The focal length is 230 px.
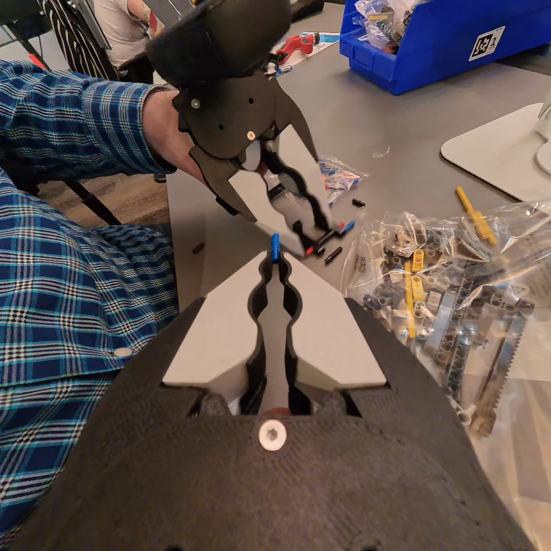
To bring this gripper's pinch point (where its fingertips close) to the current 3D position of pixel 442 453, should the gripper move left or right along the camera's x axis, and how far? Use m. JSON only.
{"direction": "right", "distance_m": 0.036}

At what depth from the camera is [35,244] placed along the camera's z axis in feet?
0.497

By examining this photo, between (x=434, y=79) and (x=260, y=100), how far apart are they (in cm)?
38.6

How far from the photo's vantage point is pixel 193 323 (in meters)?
0.082

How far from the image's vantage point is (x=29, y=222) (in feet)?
0.519

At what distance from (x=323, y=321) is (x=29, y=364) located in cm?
15.6

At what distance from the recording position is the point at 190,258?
0.903 ft

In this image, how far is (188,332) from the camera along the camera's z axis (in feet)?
0.257

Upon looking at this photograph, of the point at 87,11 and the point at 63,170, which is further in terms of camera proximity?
the point at 87,11

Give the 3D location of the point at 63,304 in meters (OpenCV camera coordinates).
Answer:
(-0.135, 0.018, 0.147)

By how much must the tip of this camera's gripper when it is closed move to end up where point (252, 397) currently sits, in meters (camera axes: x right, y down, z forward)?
(-0.018, 0.108, 0.025)

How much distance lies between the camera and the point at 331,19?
0.789 m

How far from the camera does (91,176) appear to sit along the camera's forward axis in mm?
287

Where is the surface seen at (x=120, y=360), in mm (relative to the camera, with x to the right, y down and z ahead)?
(-108, 59, 161)

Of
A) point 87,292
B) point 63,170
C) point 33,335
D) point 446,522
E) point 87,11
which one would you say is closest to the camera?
point 446,522

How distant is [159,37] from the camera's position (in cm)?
12.4

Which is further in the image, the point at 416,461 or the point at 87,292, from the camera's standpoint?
the point at 87,292

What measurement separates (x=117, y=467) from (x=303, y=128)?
228mm

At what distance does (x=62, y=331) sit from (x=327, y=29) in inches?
41.50

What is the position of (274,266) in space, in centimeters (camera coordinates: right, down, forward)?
(-0.1, -0.9, 23.6)

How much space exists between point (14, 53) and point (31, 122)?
4952 mm

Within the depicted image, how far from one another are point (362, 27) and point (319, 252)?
515 millimetres

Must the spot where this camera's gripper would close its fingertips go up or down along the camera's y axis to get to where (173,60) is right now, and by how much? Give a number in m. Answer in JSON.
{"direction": "up", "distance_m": 0.105}

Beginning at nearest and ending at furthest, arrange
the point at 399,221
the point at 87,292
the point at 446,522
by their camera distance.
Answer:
the point at 446,522
the point at 87,292
the point at 399,221

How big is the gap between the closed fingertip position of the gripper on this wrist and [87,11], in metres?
1.823

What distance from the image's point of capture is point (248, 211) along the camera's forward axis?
197 millimetres
